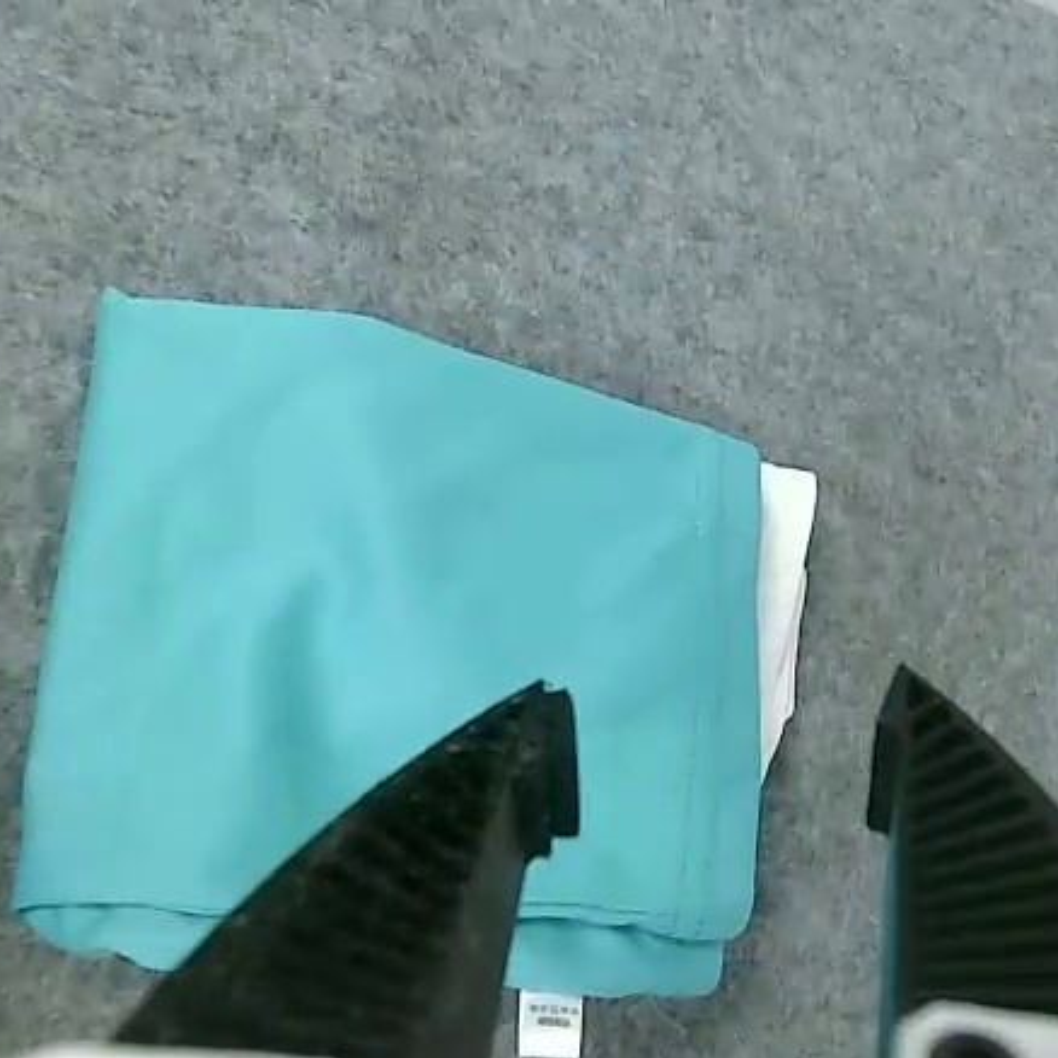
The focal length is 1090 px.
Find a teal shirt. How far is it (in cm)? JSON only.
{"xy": [368, 631], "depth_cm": 25.2}
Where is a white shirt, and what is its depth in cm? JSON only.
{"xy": [788, 578], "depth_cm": 31.2}
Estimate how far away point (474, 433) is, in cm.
26.5
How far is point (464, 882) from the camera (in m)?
0.099
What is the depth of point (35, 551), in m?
0.268
